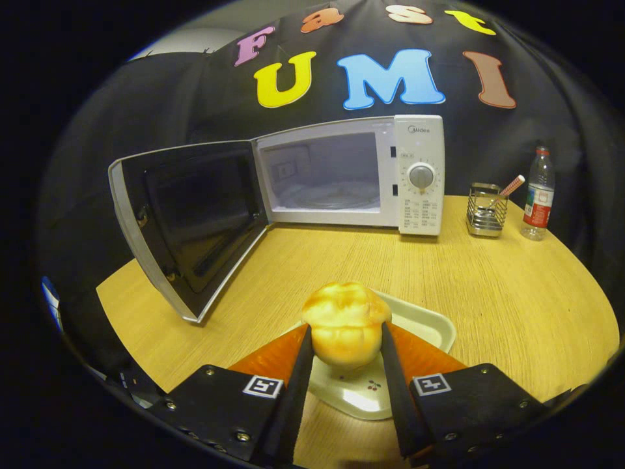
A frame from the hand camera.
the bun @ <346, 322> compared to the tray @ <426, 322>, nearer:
The bun.
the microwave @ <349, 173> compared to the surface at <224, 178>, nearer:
The surface at <224, 178>.
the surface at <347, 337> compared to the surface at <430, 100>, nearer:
The surface at <347, 337>.
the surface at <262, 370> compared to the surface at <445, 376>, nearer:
The surface at <445, 376>.
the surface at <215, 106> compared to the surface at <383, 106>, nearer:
The surface at <383, 106>.
